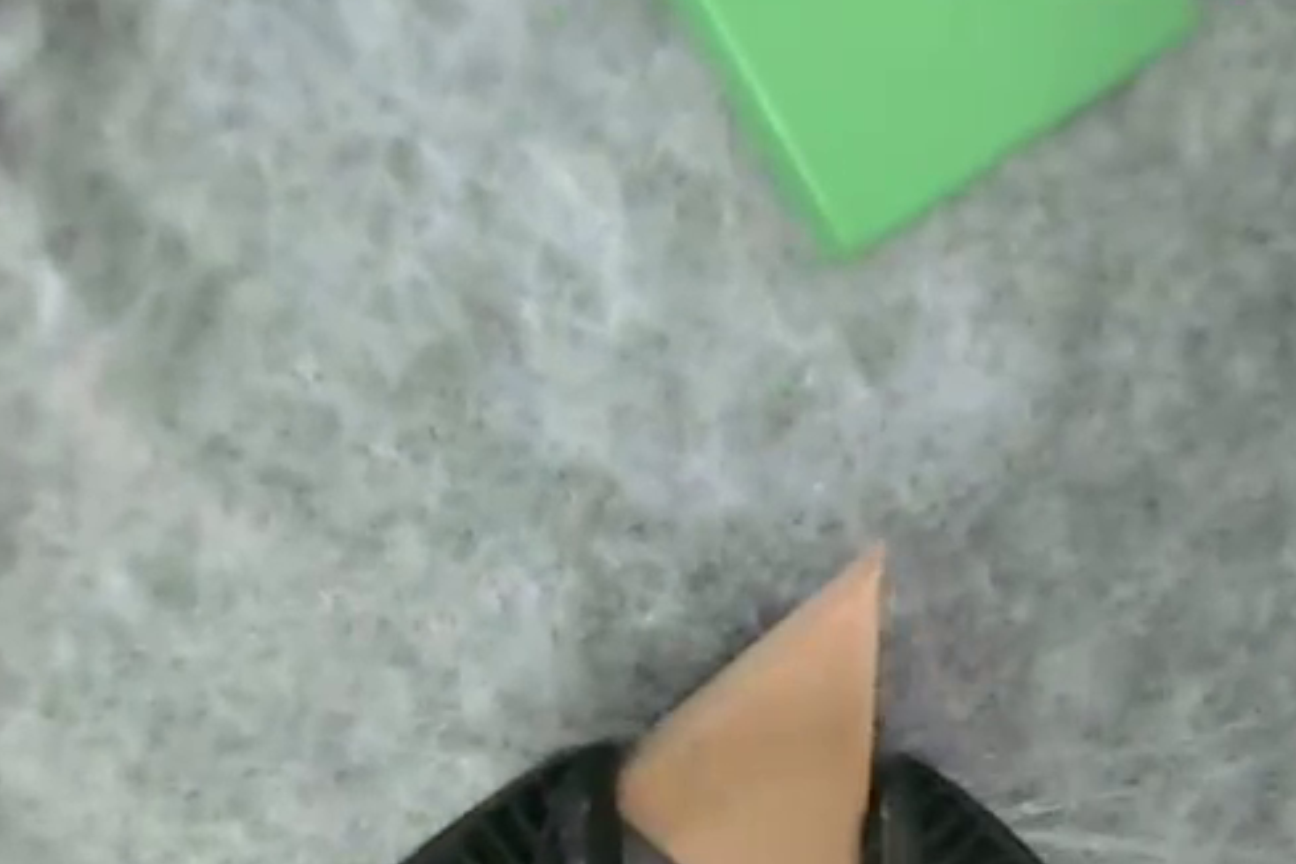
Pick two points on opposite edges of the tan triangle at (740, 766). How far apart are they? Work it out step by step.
Physical size: about 2.3 cm
Opposite edges: (629, 759), (870, 775)
Apparent size = sqrt((870 - 629)^2 + (775 - 759)^2) = 242 px
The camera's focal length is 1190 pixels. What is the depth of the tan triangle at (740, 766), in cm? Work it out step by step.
Distance from the camera = focal length * physical size / apparent size = 1190 * 2.3 / 242 = 11.3 cm
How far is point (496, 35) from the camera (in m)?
0.100
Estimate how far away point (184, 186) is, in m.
0.100
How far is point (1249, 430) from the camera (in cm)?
11.6
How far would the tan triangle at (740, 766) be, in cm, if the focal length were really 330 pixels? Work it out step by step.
Distance from the camera = focal length * physical size / apparent size = 330 * 2.3 / 242 = 3.1 cm
